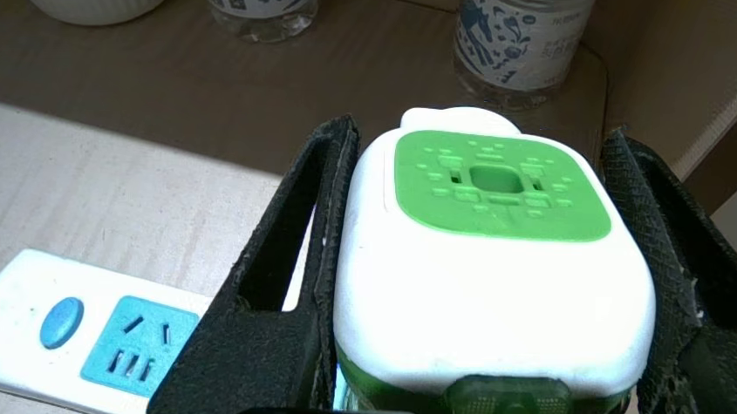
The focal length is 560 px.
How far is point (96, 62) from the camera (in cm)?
32.7
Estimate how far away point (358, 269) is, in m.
0.076
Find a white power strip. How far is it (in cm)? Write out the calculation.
Pixel: (77, 329)
Endpoints: (58, 404), (96, 267)
Size in pixels = √((96 - 58)² + (404 - 267)²) = 142 px
True size ≈ 5.3 cm
Distance = focal length × true size / size in pixels = 560 × 5.3 / 142 = 20.9 cm
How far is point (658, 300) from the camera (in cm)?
8.1
